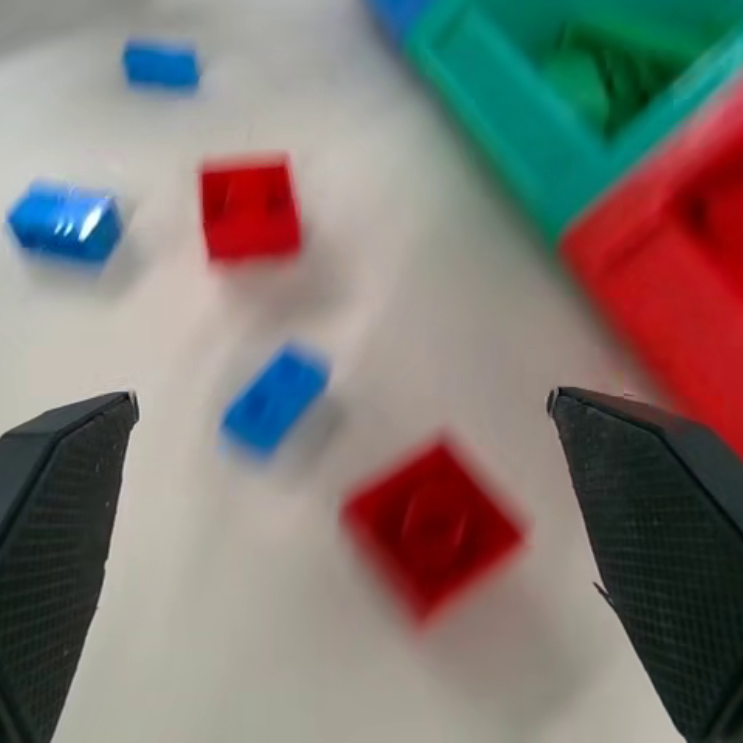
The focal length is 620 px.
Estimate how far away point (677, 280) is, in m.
0.161
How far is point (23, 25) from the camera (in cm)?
32.0
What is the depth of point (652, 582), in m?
0.075
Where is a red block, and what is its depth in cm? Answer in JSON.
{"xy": [427, 525], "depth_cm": 14.0}
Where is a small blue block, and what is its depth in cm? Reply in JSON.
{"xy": [276, 398], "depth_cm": 17.0}
